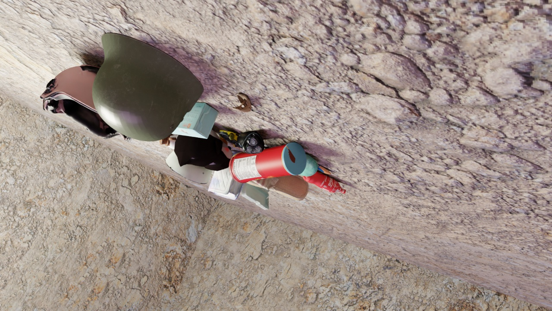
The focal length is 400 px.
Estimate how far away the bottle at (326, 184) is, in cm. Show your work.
Edge pixels: (305, 176), (343, 193)
Actual size across the view ≈ 12.5 cm
Size in the image = √((343 - 305)² + (193 - 176)²) = 42 px
Depth = focal length · actual size / size in the image = 400 · 12.5 / 42 = 119.0 cm
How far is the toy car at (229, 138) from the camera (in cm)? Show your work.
Edge pixels: (219, 130), (241, 147)
Actual size across the view ≈ 7.8 cm
Size in the image = √((241 - 219)² + (147 - 130)²) = 28 px
Depth = focal length · actual size / size in the image = 400 · 7.8 / 28 = 111.4 cm
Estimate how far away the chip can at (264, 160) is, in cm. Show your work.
Edge pixels: (230, 171), (306, 155)
Actual size across the view ≈ 20.4 cm
Size in the image = √((306 - 230)² + (171 - 155)²) = 78 px
Depth = focal length · actual size / size in the image = 400 · 20.4 / 78 = 104.6 cm
